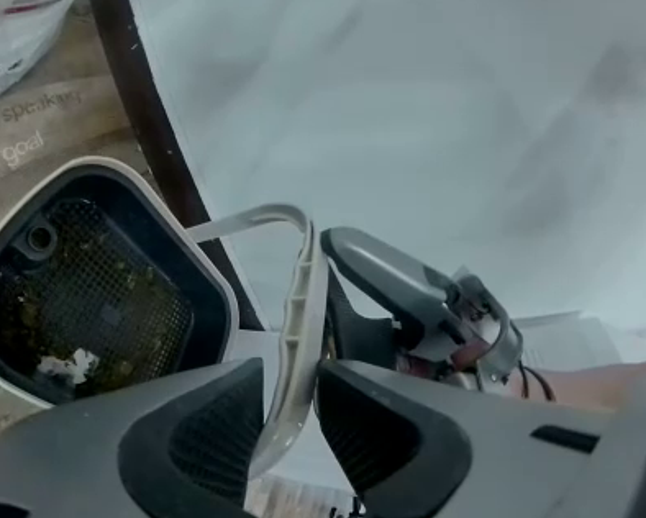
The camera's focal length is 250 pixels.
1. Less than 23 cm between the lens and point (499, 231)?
no
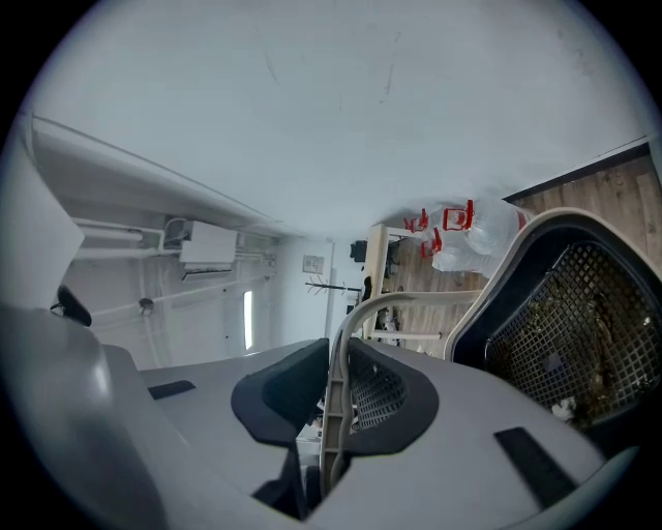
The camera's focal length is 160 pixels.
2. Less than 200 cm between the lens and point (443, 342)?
yes
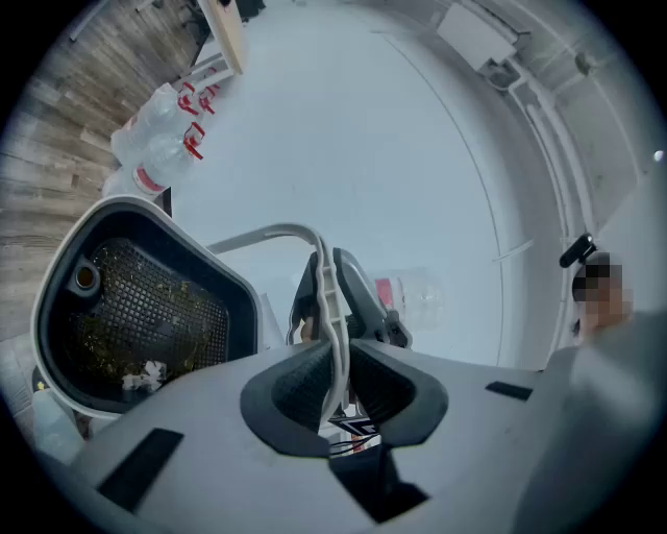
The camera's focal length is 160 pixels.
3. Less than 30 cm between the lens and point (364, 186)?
no
